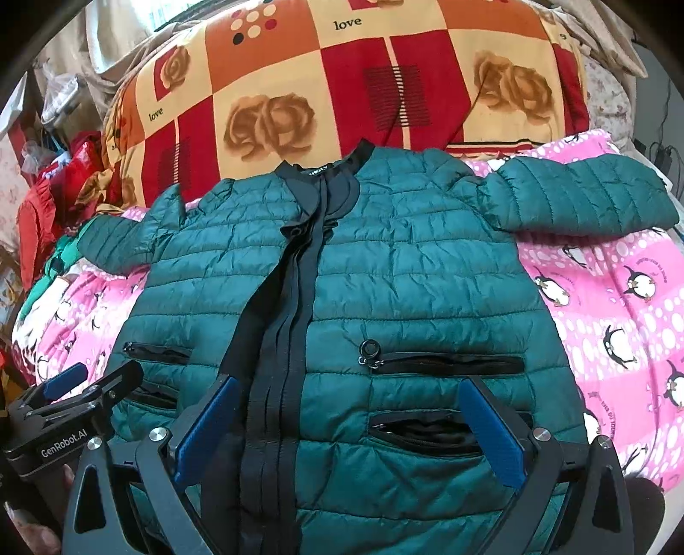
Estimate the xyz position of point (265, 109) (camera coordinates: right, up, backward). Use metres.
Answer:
(-0.154, 0.380, -0.399)

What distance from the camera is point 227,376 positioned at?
10.3 cm

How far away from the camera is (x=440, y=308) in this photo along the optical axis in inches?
7.42

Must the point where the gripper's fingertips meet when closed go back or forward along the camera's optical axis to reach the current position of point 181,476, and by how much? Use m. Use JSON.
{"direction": "back", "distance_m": 0.076}

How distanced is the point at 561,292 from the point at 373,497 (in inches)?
10.14

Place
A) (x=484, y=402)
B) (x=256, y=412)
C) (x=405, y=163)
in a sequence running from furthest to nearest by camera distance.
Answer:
1. (x=405, y=163)
2. (x=256, y=412)
3. (x=484, y=402)

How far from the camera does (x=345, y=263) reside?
0.236 meters

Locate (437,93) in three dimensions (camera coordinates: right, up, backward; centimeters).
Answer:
(17.0, 38.1, -34.4)

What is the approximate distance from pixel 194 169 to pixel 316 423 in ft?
1.925

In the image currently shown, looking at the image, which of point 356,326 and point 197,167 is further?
point 197,167

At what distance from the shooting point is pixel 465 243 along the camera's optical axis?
232mm

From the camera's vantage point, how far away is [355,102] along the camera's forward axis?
14.81 inches

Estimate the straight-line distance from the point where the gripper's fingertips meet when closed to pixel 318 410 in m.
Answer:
0.046

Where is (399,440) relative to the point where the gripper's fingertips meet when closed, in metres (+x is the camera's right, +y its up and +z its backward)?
(0.031, -0.044, -0.009)

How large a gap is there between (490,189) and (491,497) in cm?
28.7

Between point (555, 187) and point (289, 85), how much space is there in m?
0.480

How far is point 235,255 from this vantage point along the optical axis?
272mm

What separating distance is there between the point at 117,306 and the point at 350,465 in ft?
1.380

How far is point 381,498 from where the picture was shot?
4.72 inches

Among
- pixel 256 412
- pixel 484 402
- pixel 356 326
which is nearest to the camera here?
pixel 484 402

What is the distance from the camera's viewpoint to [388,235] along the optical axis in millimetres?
257

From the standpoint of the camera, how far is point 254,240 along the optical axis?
284 millimetres

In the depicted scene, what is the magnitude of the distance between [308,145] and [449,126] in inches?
10.22

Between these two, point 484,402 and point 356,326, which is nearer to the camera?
point 484,402

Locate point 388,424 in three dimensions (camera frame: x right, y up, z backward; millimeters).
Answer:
(27, -73, -146)

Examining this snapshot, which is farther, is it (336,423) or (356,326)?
(356,326)

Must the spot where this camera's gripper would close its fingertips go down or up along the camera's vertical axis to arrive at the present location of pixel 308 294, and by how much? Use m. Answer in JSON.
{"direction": "up", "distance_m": 0.043}
